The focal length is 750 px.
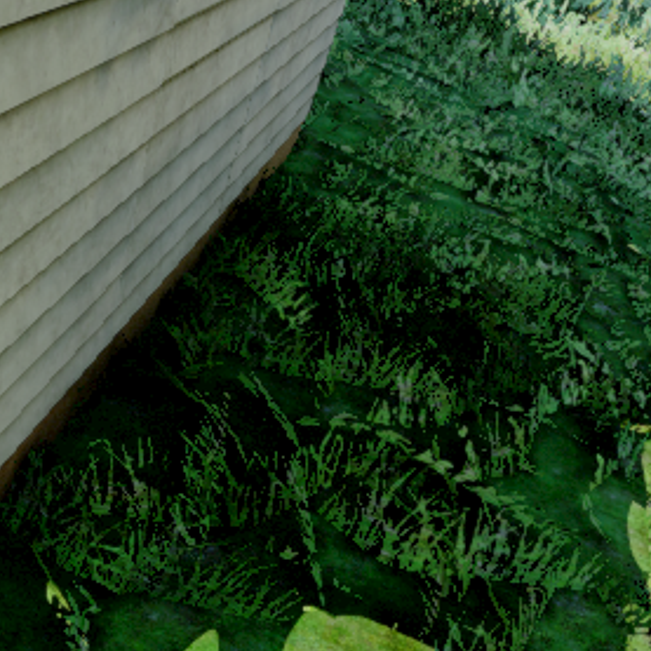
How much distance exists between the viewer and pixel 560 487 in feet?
17.9

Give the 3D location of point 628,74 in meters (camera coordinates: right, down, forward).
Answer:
(5.51, -4.50, 16.14)

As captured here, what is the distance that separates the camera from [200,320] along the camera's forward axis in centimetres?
559

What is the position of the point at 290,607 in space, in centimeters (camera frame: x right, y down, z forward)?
(-19, 148, 377)

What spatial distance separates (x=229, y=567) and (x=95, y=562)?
2.62 feet

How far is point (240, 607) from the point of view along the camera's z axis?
3.59m

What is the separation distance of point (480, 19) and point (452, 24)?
1.85ft

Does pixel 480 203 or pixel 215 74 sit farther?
pixel 480 203

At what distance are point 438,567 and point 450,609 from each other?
0.86 feet

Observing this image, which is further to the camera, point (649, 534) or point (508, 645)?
point (649, 534)

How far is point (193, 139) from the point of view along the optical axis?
454cm

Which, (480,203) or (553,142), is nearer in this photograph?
(480,203)

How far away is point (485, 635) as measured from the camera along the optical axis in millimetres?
3776

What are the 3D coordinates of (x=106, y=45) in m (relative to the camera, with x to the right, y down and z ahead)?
(-0.82, -1.01, 2.89)

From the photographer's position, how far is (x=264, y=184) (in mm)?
7722

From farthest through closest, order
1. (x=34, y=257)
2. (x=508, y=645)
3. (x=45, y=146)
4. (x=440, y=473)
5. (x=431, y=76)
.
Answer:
(x=431, y=76) → (x=440, y=473) → (x=508, y=645) → (x=34, y=257) → (x=45, y=146)

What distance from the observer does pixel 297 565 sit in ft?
13.2

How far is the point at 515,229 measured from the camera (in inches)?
349

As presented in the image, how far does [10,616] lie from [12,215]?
6.00ft

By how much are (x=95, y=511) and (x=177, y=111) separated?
6.98 feet

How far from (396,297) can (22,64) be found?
464cm

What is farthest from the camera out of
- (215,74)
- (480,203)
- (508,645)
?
(480,203)

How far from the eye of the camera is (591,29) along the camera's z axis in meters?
18.8
